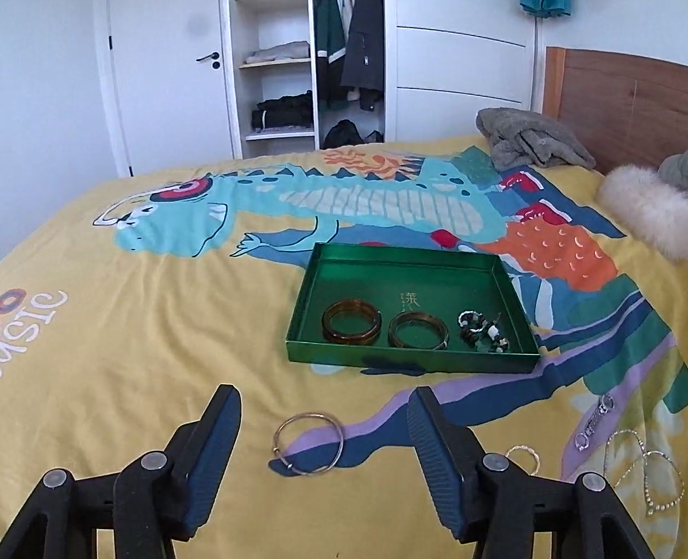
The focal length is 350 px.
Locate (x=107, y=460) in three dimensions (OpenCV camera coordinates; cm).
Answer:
(-24.1, 18.3, 26.7)

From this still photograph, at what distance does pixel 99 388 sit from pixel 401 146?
47.83 inches

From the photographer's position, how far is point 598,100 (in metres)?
0.87

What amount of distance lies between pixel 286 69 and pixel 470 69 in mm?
1038

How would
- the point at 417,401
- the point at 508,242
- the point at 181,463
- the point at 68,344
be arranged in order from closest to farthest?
the point at 181,463
the point at 417,401
the point at 68,344
the point at 508,242

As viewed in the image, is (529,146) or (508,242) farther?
(529,146)

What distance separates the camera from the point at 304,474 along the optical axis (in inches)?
11.37

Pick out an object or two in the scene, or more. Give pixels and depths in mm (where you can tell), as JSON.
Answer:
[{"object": "darker bangle", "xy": [418, 345]}, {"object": "open wardrobe", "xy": [310, 51], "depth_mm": 1435}, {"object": "amber bangle", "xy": [350, 337]}, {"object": "bead bracelet", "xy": [485, 336]}, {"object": "loose silver bangle", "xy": [310, 415]}, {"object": "grey cloth", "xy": [529, 139], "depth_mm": 798}]

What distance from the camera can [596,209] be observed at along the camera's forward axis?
0.57 meters

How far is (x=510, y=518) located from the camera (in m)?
0.05

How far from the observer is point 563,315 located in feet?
1.45

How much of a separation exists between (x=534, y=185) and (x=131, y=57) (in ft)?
7.97

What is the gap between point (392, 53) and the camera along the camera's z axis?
133.2cm

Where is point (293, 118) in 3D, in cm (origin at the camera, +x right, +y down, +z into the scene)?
(-24.4, -81.4, 163.6)

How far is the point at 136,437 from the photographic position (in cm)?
29.8

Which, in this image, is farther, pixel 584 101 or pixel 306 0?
pixel 306 0

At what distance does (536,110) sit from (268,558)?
1855 mm

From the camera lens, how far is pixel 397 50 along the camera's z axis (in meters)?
1.32
